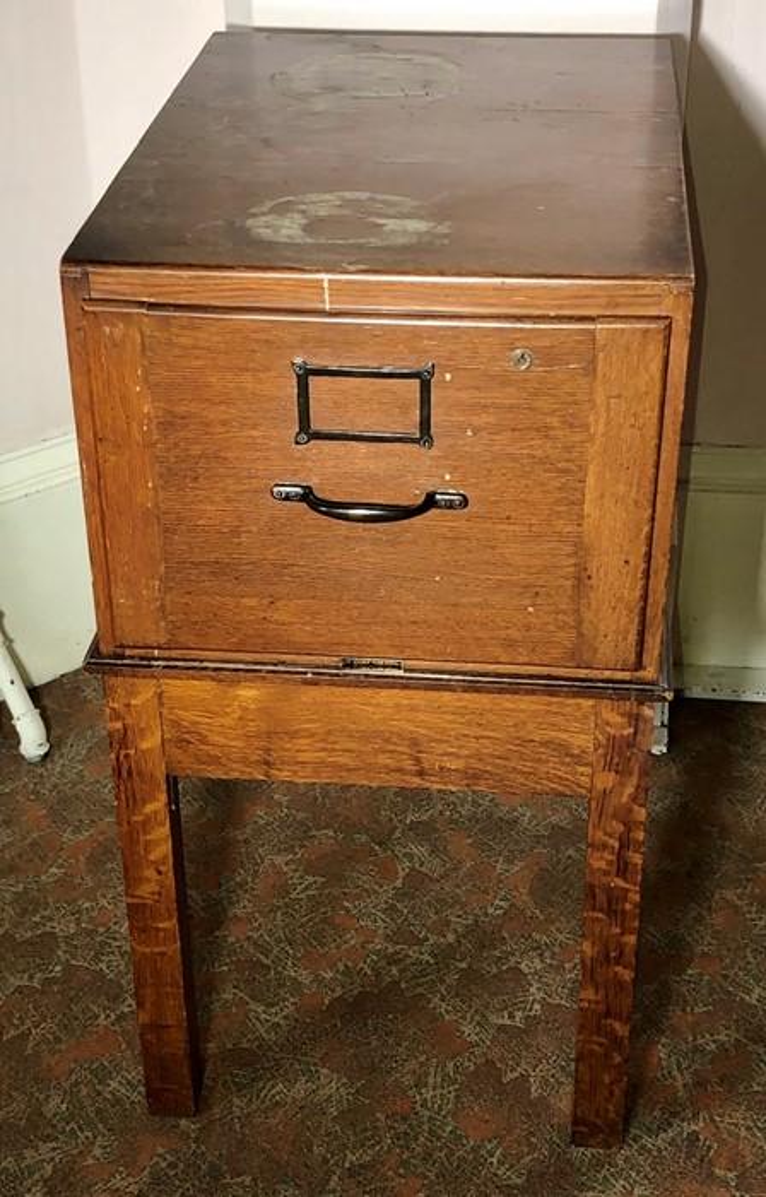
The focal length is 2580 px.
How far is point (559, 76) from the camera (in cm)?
201.9
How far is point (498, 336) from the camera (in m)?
1.653
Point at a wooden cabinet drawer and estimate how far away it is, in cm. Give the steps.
Pixel: (394, 577)
Edges: (101, 474), (650, 500)
Span in pixels = √((650 − 101)² + (500 − 474)²) = 550 px
Real span ≈ 36.4 cm
Depth = focal length × real span ÷ span in pixels = 2580 × 36.4 ÷ 550 = 170.7 cm
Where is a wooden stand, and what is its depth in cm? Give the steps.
Pixel: (431, 756)
Edges: (118, 792), (642, 854)
Span in pixels = √((642 − 118)² + (854 − 792)²) = 528 px
Real span ≈ 37.7 cm
Depth = focal length × real span ÷ span in pixels = 2580 × 37.7 ÷ 528 = 184.2 cm
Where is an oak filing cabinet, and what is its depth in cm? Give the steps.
Pixel: (388, 452)
Edges: (192, 1110), (406, 41)
Span in pixels = √((406 − 192)² + (1110 − 41)²) = 1090 px
Real span ≈ 73.7 cm
Depth = focal length × real span ÷ span in pixels = 2580 × 73.7 ÷ 1090 = 174.4 cm
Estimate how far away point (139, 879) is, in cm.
190.3
